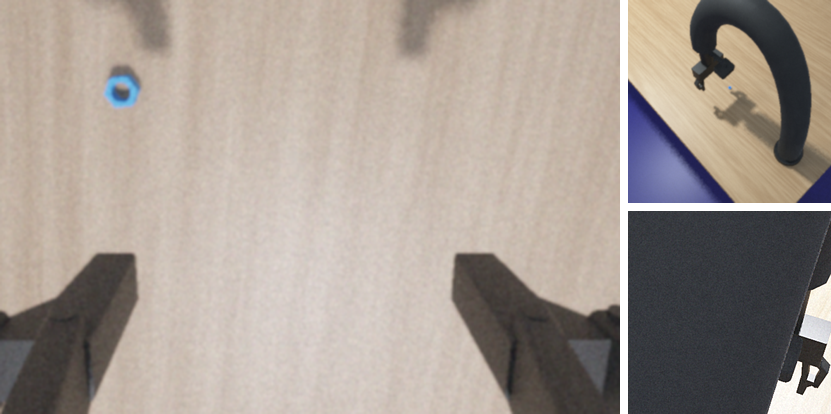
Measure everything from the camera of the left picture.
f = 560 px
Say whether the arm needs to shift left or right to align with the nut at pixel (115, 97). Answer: Should be left.
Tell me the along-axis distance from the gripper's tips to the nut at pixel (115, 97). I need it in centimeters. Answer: The nut at pixel (115, 97): 6.8 centimeters.
